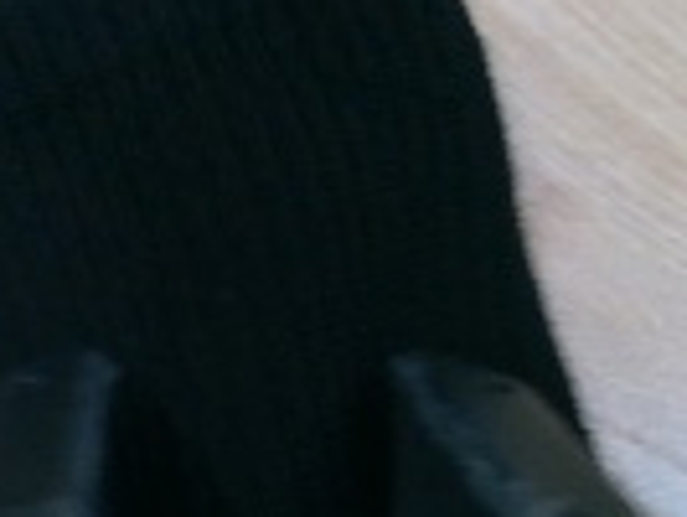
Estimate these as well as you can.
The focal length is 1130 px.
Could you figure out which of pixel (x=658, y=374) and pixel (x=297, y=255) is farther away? pixel (x=658, y=374)
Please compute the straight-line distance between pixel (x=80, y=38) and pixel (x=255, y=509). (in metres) 0.045 m
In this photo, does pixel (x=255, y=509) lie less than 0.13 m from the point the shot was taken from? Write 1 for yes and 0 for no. 1
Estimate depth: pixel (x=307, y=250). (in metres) 0.101 m
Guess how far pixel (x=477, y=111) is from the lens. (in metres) 0.109 m
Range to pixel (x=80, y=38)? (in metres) 0.102 m
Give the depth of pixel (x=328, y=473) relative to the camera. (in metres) 0.095 m
